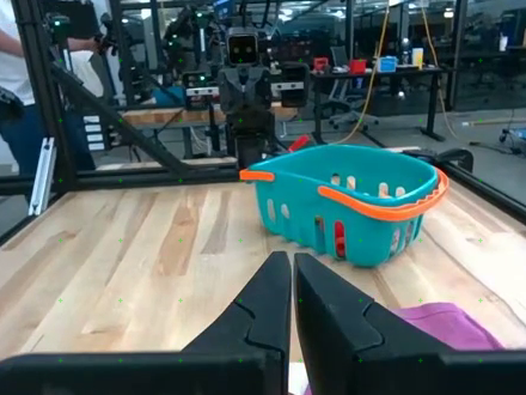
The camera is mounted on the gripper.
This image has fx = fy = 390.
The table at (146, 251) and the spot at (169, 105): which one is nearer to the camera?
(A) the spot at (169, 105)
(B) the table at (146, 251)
B
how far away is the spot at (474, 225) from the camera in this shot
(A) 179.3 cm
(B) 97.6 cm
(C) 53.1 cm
C
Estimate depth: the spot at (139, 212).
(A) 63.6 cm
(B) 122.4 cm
A
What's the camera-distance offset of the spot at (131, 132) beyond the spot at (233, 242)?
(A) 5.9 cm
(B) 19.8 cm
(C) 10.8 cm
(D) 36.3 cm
B
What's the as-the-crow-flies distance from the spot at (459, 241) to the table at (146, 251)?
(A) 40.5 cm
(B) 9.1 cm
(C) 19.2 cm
A
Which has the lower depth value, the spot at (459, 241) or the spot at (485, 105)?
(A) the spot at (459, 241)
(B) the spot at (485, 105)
A
